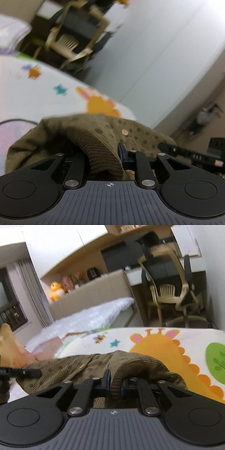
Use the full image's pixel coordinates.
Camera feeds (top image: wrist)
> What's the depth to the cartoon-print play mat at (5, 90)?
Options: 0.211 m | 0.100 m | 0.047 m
0.211 m
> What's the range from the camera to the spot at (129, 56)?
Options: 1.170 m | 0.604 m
1.170 m
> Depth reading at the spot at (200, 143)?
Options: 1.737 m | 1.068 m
1.068 m
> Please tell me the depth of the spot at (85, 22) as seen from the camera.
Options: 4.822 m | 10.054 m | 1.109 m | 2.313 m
1.109 m
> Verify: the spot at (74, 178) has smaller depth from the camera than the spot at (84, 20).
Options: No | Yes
Yes
